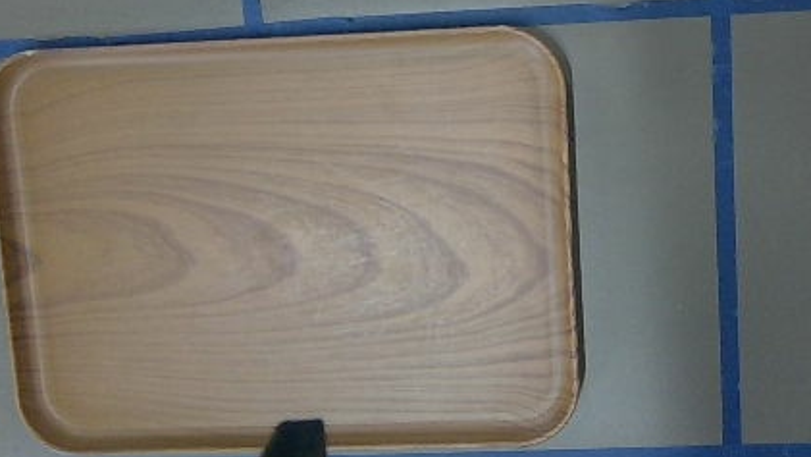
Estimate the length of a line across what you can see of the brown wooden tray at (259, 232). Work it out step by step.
Real size ≈ 31.2 cm
Edges: (1, 261), (571, 233)
Apparent size = √((571 − 1)² + (261 − 233)²) = 571 px
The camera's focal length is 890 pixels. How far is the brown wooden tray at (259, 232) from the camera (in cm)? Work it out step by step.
Distance from the camera = focal length × real size / apparent size = 890 × 31.2 / 571 = 48.6 cm
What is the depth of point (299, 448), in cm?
13.6
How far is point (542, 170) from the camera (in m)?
0.47
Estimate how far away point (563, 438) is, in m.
0.49
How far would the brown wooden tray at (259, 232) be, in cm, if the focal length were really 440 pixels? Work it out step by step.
Distance from the camera = focal length × real size / apparent size = 440 × 31.2 / 571 = 24.0 cm
